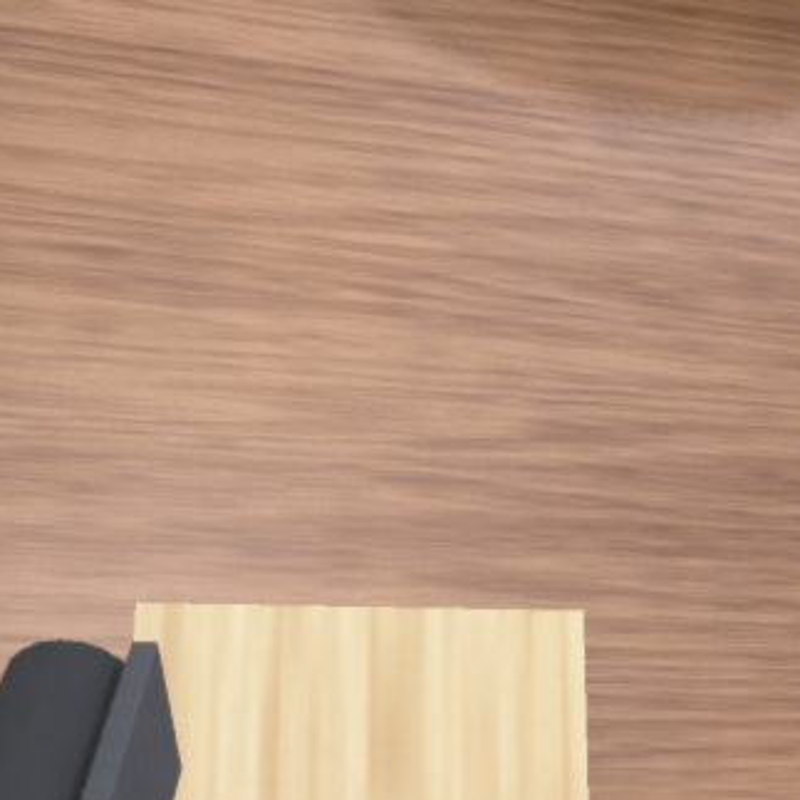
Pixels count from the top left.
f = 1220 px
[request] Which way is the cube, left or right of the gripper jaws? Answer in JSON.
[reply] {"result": "left"}
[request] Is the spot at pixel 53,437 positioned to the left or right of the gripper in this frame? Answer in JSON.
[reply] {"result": "left"}
